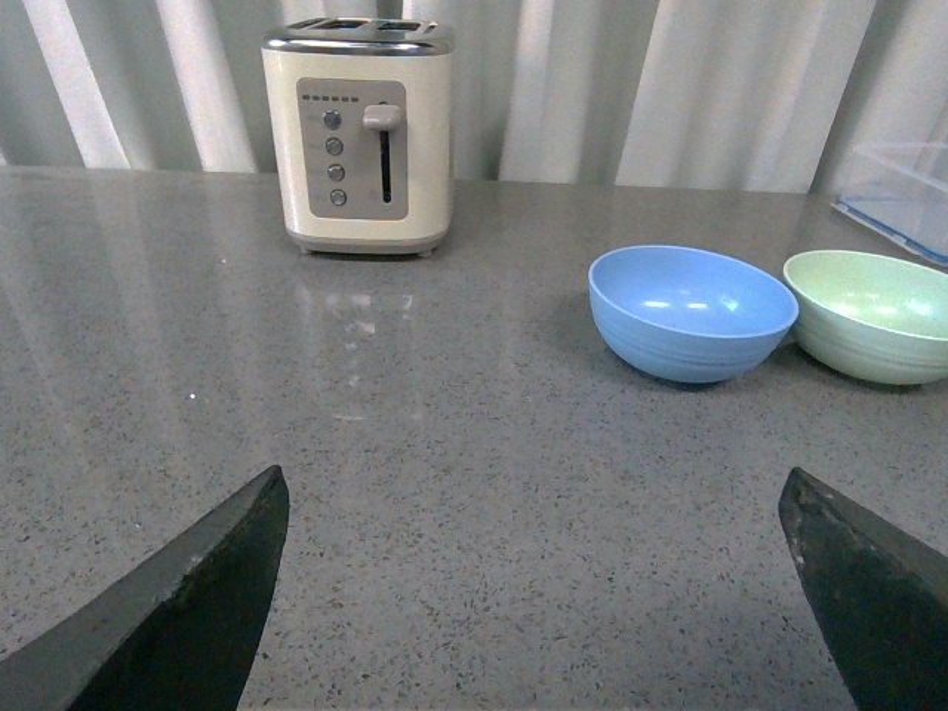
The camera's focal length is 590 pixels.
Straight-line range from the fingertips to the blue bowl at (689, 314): 14.8 in.
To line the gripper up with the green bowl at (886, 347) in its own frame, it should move 9.6 in to the right and 4.0 in down.
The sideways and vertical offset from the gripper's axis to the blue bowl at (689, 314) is 6.0 in to the right and 4.7 in down.
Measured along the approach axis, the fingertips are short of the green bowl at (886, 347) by 9.3 in.
